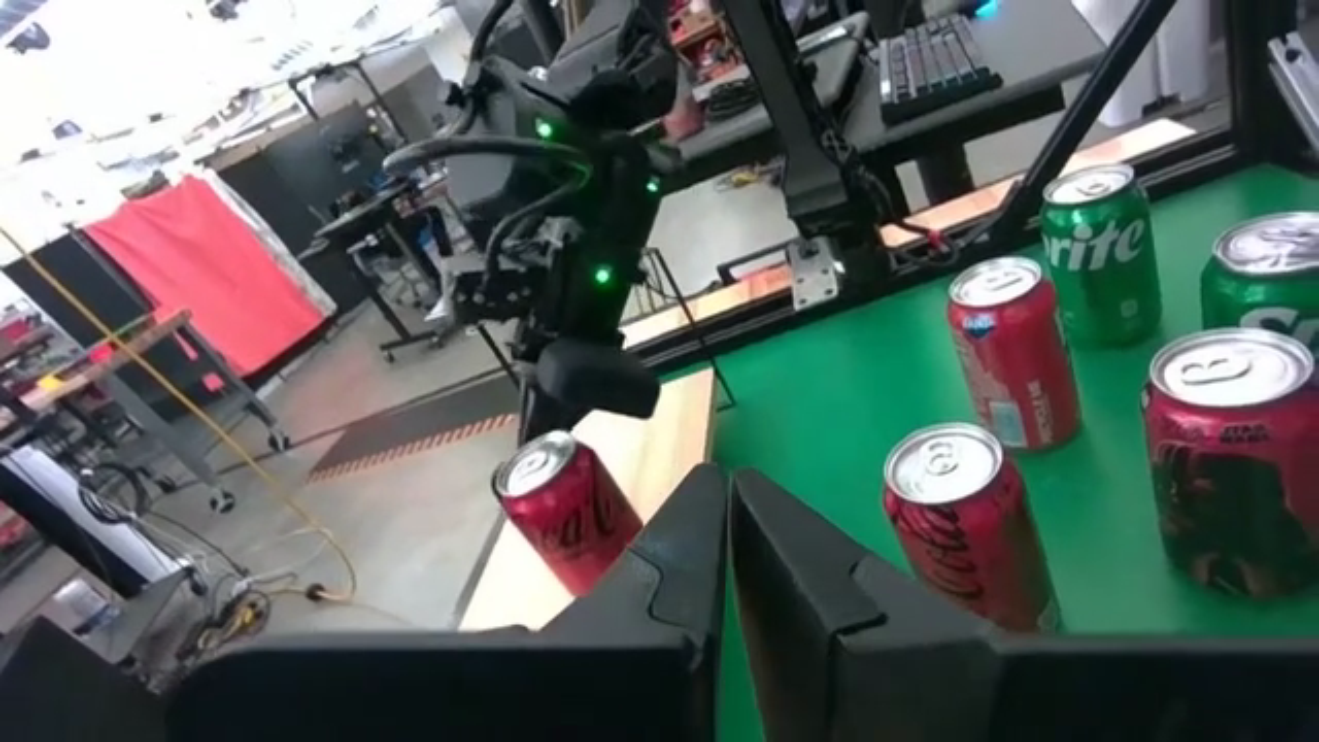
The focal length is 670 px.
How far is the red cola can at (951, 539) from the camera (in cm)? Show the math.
Physical size ≈ 5.9 cm
Opposite edges: (905, 552), (1030, 518)
Size in pixels = sqrt((1030 - 905)^2 + (552 - 518)^2) = 130 px
Depth = focal length * physical size / size in pixels = 670 * 5.9 / 130 = 30.4 cm
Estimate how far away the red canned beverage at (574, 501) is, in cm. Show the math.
Physical size ≈ 6.2 cm
Opposite edges: (529, 540), (608, 474)
Size in pixels = sqrt((608 - 529)^2 + (540 - 474)^2) = 103 px
Depth = focal length * physical size / size in pixels = 670 * 6.2 / 103 = 40.3 cm
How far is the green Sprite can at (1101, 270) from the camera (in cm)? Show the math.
Physical size ≈ 13.0 cm
Opposite edges: (1089, 169), (1111, 345)
Size in pixels = sqrt((1111 - 1089)^2 + (345 - 169)^2) = 177 px
Depth = focal length * physical size / size in pixels = 670 * 13.0 / 177 = 49.2 cm
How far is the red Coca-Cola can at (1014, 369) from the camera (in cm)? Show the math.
Physical size ≈ 13.0 cm
Opposite edges: (991, 259), (1032, 449)
Size in pixels = sqrt((1032 - 991)^2 + (449 - 259)^2) = 194 px
Depth = focal length * physical size / size in pixels = 670 * 13.0 / 194 = 44.9 cm
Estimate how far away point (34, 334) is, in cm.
428.9
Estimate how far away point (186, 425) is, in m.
3.839
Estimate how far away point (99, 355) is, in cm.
342.5
